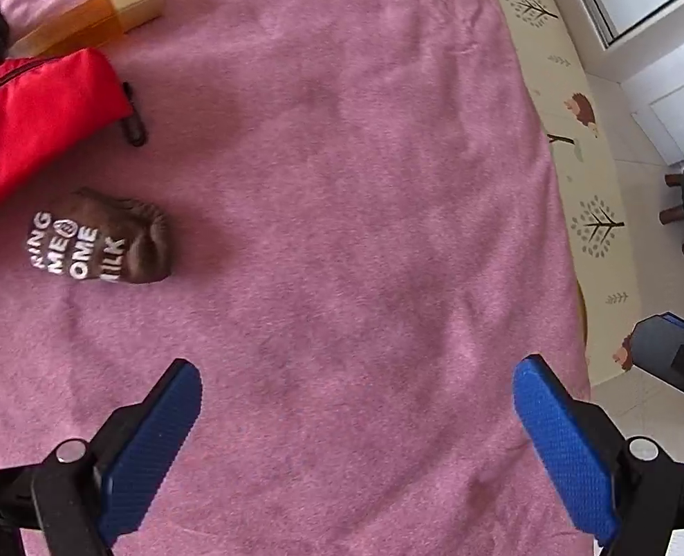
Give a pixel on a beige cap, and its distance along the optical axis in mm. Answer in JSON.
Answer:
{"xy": [137, 3], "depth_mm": 222}

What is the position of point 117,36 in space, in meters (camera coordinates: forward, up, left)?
(0.237, 0.168, 0.163)

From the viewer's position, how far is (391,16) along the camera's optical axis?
0.308 metres

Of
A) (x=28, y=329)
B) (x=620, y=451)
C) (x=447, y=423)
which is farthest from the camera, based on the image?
(x=447, y=423)

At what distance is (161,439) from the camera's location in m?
0.091

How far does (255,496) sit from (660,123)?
1.670 meters

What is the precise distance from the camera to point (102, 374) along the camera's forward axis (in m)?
0.213

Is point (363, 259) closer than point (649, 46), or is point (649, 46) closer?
point (363, 259)

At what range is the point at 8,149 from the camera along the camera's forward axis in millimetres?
174

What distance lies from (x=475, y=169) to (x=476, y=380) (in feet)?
0.520

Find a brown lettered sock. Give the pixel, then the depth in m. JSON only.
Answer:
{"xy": [107, 239], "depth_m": 0.206}

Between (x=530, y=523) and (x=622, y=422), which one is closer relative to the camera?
(x=530, y=523)

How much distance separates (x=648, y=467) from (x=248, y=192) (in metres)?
0.242

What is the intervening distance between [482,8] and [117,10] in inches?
13.50

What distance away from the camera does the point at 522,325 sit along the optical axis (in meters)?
0.303

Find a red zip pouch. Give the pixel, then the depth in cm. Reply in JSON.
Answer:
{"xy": [3, 153], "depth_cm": 17.3}

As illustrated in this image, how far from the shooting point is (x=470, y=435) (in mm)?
273

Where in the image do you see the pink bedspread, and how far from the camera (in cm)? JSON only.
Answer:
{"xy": [328, 77], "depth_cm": 28.3}

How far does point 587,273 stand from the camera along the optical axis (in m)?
1.020

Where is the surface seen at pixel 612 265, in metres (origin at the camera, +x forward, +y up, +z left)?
(1.058, 0.024, -0.785)

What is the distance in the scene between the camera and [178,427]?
0.101 m
